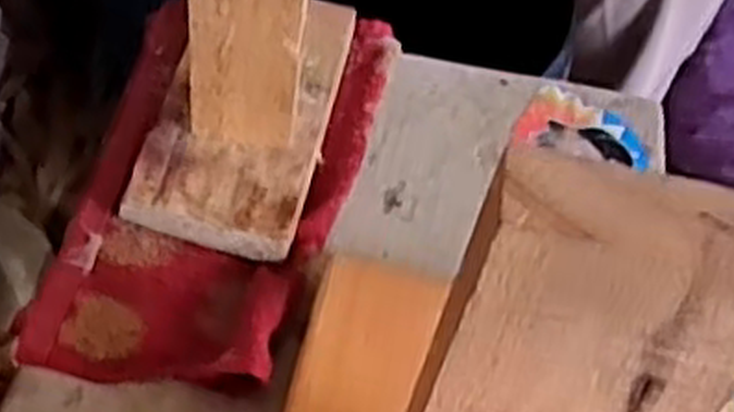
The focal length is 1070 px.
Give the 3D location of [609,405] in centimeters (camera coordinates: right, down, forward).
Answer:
(5.1, 4.3, 23.8)

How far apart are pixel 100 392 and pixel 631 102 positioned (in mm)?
298

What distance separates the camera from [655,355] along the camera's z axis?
0.723 feet

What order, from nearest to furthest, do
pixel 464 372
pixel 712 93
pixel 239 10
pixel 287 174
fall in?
pixel 464 372 → pixel 239 10 → pixel 287 174 → pixel 712 93

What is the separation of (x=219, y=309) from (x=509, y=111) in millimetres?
189

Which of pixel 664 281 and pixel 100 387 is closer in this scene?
pixel 664 281

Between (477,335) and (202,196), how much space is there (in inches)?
9.21

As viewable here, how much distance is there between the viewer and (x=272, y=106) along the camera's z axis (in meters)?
0.440

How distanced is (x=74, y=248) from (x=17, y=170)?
45.7 cm

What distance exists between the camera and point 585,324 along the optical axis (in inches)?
8.55

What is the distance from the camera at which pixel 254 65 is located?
0.418 m

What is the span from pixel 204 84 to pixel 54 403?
139 millimetres

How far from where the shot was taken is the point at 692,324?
0.210 metres

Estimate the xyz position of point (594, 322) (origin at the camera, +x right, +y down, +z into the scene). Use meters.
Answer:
(0.044, 0.023, 0.216)

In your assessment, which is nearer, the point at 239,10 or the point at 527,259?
the point at 527,259

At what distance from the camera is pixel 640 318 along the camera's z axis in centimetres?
21.2

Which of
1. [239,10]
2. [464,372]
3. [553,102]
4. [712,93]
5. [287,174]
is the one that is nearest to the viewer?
[464,372]

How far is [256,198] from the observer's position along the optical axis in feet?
1.445

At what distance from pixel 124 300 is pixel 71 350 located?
28 mm

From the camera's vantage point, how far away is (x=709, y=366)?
0.723 ft

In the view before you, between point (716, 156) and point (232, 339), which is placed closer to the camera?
point (232, 339)

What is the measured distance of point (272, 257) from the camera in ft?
1.421

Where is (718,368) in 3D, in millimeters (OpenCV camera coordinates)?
(68, 32, 220)
